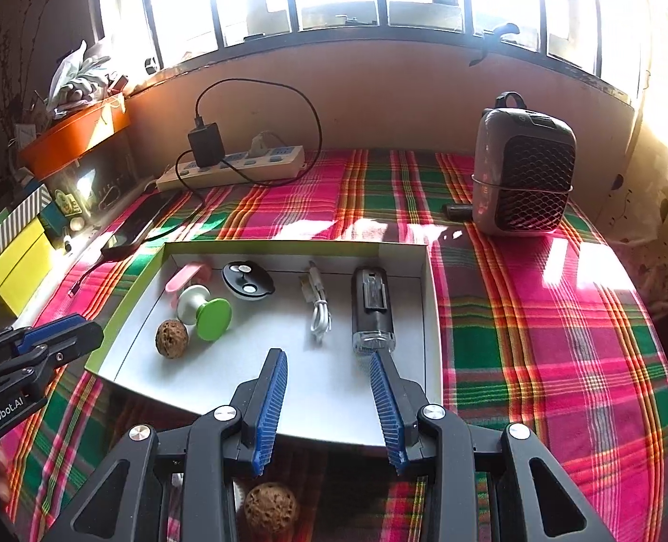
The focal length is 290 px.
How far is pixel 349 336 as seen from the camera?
0.659 feet

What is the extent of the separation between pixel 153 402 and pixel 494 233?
1.055 ft

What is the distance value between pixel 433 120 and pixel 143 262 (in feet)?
1.56

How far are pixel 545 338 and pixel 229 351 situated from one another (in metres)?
0.24

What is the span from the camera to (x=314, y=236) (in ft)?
0.95

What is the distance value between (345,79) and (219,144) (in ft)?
0.76

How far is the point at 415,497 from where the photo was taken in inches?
4.66

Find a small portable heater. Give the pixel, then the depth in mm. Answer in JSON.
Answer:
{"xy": [523, 170], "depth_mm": 211}

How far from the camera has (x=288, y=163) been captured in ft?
1.27

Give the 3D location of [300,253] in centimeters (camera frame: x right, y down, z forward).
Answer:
(-2.7, -1.4, 23.6)

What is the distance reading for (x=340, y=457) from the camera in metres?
0.14

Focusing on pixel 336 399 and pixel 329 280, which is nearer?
pixel 336 399

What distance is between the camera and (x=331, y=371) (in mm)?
182

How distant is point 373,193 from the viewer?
1.161 ft

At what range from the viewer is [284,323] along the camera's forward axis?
213 mm

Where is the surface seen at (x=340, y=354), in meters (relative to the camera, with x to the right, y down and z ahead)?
(0.005, 0.056, 0.191)

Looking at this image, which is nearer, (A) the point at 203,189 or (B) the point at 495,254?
(B) the point at 495,254

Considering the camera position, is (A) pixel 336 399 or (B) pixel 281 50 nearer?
(A) pixel 336 399

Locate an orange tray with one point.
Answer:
[75,133]
